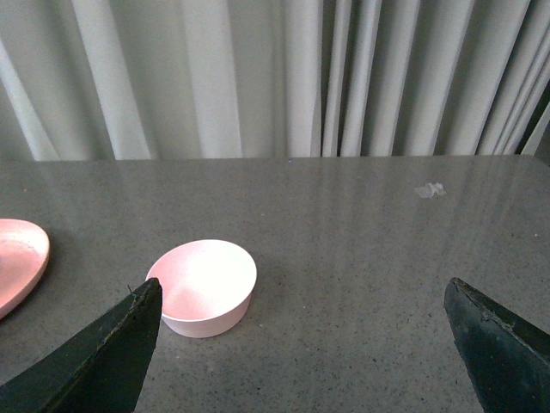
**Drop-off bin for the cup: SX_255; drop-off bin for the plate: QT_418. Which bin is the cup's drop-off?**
The cup's drop-off bin is SX_255.

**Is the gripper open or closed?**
The gripper is open.

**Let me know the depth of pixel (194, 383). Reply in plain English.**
31.4cm or so.

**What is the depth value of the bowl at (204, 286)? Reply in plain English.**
About 41.4cm.

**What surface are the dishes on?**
They are on a dark grey, speckled surface.

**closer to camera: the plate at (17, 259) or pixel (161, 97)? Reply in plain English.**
The plate at (17, 259) is in front.

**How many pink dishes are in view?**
There are two pink dishes in view.

